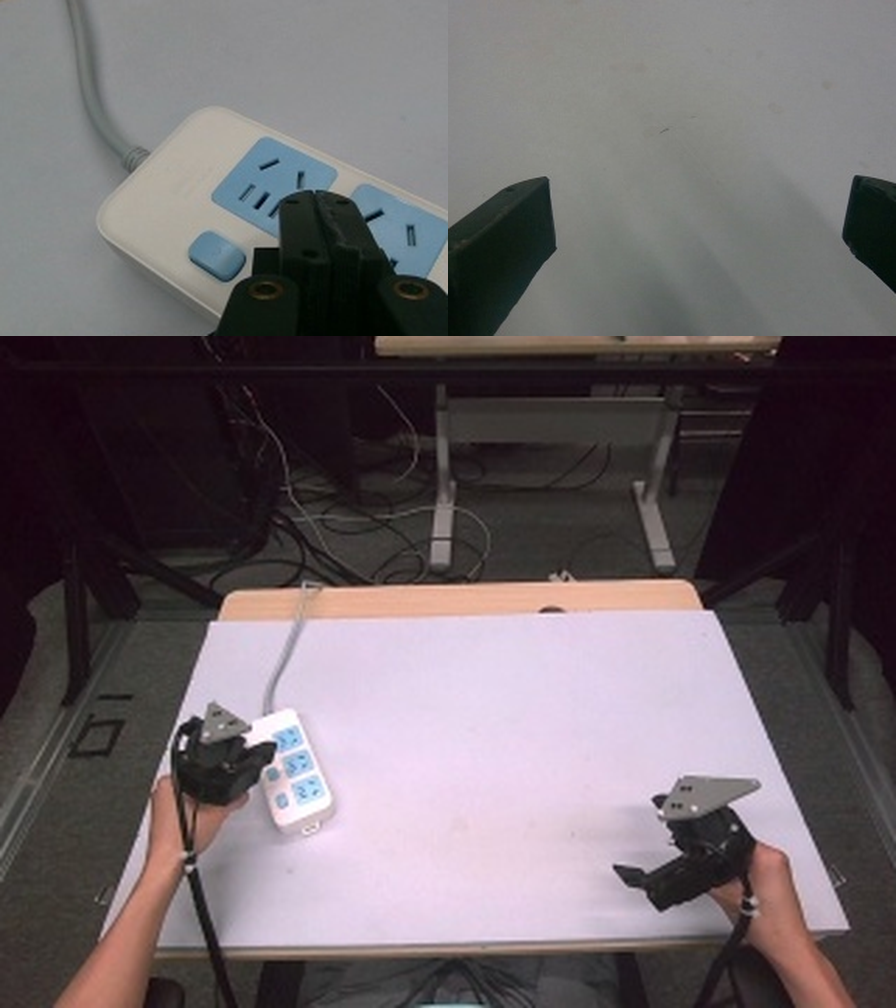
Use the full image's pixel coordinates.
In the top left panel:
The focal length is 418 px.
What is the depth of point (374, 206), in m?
0.14
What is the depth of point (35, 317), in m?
0.16
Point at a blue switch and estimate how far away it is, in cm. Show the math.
Position in the image: (218, 256)
Opposite edges: (194, 240), (239, 270)
Size in pixels = sqrt((239 - 194)**2 + (270 - 240)**2) = 54 px
Actual size ~ 1.8 cm
Distance = focal length * actual size / size in pixels = 418 * 1.8 / 54 = 13.9 cm
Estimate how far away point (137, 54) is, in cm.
23.7
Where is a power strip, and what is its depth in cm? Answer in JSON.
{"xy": [421, 244], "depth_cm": 13.1}
